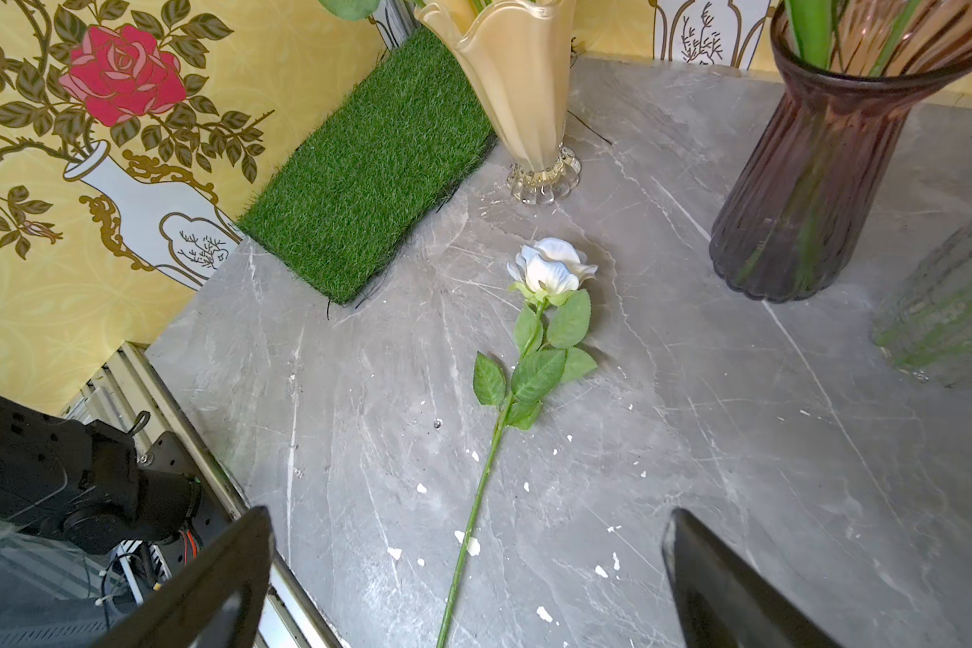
- Where's the cream-amber vase relative to the claw, left or right?
- right
- Q: lateral offset of the green stem located at <446, 622> from the end effector's fingertips.
- 1.4 cm to the left
- Up or down, going by the wrist camera, to point the end effector at the green stem located at <446, 622>?
- down
